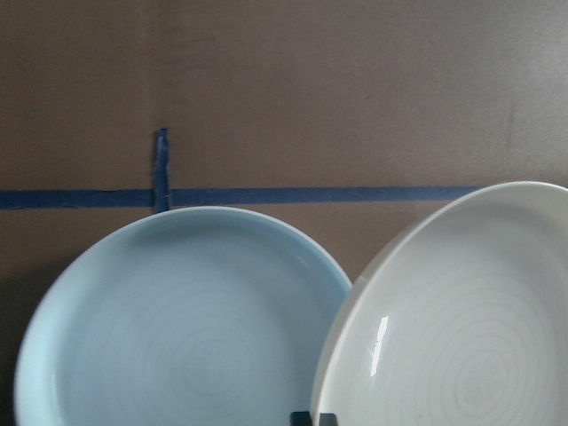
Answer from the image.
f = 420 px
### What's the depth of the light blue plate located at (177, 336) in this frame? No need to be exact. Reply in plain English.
About 0.23 m.

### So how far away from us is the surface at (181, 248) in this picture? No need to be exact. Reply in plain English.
It's 0.22 m away.

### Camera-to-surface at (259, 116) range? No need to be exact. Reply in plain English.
About 0.25 m from the camera.

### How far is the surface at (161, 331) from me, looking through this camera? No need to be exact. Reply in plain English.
0.22 m from the camera.

